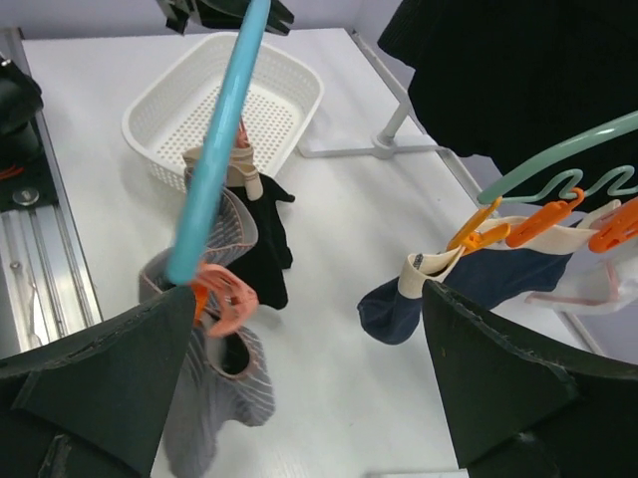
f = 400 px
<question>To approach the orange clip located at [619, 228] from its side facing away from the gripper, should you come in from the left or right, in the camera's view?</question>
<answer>right</answer>
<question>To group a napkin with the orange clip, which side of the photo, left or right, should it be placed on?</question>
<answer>right</answer>
